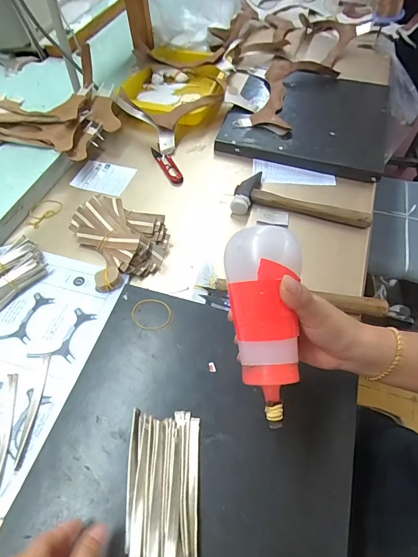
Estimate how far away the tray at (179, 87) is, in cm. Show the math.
Edge pixels: (120, 87), (226, 87)
Real size ≈ 22.8 cm
Apparent size = 226 − 120 = 106 px
Focal length ≈ 350 px
Distance = focal length × real size ÷ apparent size = 350 × 22.8 ÷ 106 = 75.3 cm
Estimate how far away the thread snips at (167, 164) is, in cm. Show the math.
Edge pixels: (153, 147), (177, 186)
Real size ≈ 8.4 cm
Apparent size = √((177 − 153)² + (186 − 147)²) = 46 px
Distance = focal length × real size ÷ apparent size = 350 × 8.4 ÷ 46 = 63.9 cm
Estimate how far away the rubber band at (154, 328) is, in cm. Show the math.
Edge pixels: (131, 314), (172, 314)
Real size ≈ 5.2 cm
Apparent size = 172 − 131 = 41 px
Distance = focal length × real size ÷ apparent size = 350 × 5.2 ÷ 41 = 44.4 cm
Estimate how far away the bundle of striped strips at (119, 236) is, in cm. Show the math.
Edge pixels: (72, 216), (167, 253)
Real size ≈ 15.2 cm
Apparent size = √((167 − 72)² + (253 − 216)²) = 102 px
Distance = focal length × real size ÷ apparent size = 350 × 15.2 ÷ 102 = 52.2 cm
